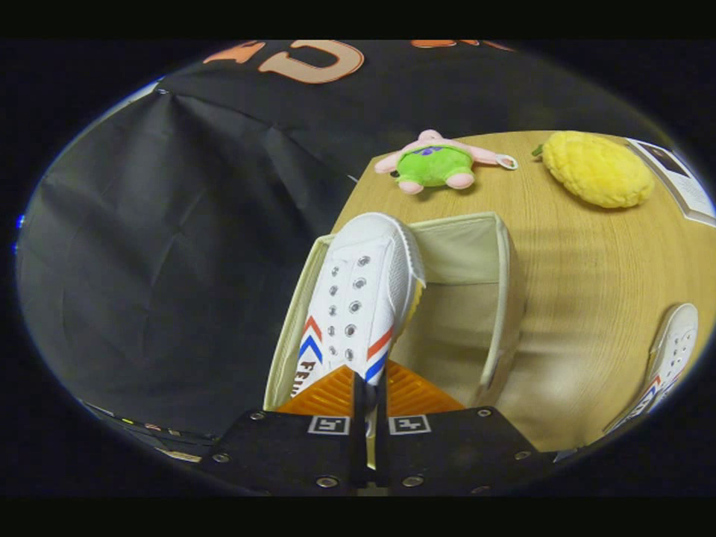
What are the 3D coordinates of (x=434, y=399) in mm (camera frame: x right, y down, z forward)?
(33, 65, 88)

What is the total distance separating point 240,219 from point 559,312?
2.910 ft

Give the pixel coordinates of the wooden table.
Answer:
[595, 298]

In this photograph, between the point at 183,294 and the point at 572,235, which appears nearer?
the point at 572,235

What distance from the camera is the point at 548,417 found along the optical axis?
0.151m

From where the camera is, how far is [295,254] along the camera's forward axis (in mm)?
948

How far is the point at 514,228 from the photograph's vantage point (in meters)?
0.288

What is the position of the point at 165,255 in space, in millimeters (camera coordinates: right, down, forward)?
(-597, -54, 586)

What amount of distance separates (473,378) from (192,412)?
37.13 inches

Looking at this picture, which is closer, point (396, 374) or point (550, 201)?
point (396, 374)

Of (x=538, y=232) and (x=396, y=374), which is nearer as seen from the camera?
(x=396, y=374)

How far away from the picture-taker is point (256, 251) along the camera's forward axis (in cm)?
83.1

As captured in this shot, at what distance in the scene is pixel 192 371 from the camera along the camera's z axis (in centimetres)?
63.2

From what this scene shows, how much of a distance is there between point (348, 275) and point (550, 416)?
276 mm

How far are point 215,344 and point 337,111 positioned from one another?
944 mm

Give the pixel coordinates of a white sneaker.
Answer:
(358, 302)

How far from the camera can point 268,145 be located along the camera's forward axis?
0.733 metres

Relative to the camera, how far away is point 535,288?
0.777ft

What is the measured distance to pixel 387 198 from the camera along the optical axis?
1.703ft
